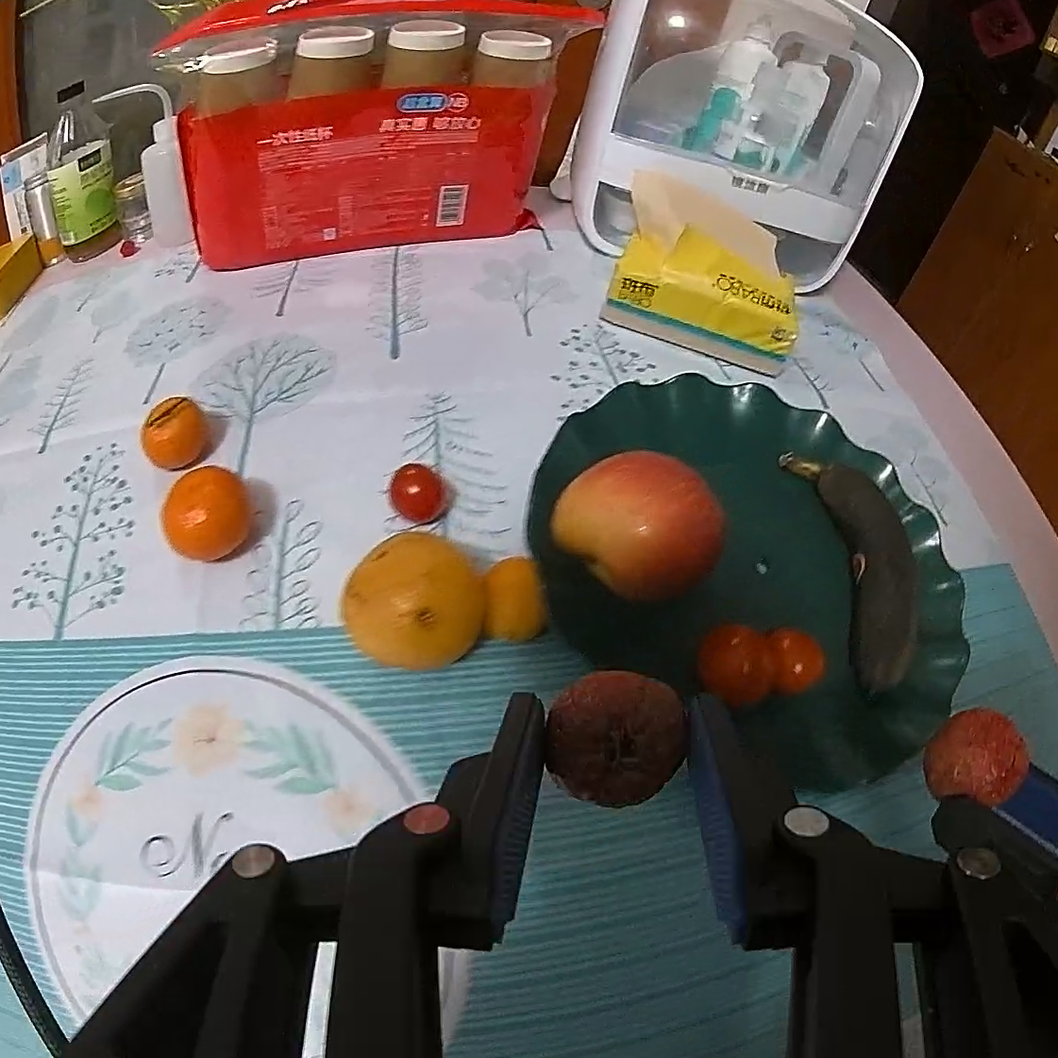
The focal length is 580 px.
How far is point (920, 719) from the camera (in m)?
0.24
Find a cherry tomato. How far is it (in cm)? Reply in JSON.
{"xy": [416, 492], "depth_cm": 25.1}
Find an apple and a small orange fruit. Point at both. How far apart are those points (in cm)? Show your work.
Apple: pixel (638, 522), depth ≈ 21.5 cm
Small orange fruit: pixel (515, 597), depth ≈ 22.6 cm
Difference across the image ≈ 5.5 cm
Depth difference = 22.6 − 21.5 = 1.1 cm
Total distance = √(difference across the image² + depth difference²) = √(5.5² + 1.1²) = 5.6 cm
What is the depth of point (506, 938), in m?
0.18
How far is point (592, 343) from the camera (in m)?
0.37
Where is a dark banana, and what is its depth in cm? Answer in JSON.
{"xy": [879, 567], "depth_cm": 27.6}
